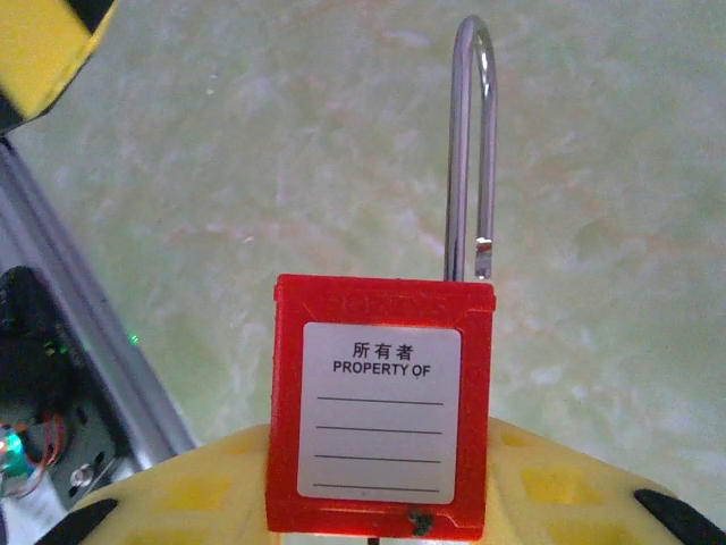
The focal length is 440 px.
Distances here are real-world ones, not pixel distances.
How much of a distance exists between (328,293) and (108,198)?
13.50 inches

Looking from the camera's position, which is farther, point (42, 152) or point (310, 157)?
point (42, 152)

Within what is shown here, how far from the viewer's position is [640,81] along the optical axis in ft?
0.662

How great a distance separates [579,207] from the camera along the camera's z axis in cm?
20.6

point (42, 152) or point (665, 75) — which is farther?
point (42, 152)

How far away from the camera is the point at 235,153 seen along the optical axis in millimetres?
298

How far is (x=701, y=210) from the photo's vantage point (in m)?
0.186

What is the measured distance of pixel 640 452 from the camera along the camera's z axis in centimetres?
18.4

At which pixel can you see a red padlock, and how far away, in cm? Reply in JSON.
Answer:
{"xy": [381, 399], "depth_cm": 7.5}

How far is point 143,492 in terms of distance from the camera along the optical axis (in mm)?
66

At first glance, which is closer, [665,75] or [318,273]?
[665,75]

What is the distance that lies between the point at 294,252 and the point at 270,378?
7.7cm

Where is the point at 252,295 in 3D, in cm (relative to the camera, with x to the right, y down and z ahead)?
(-7.1, 1.4, 27.7)

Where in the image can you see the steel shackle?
[459,148]

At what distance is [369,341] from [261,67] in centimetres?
27.9

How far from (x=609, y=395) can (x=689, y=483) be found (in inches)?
1.65

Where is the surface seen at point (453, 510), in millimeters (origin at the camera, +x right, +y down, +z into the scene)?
(15, 40, 74)

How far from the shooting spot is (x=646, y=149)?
0.648ft

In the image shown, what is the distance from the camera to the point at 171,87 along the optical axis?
1.096 feet
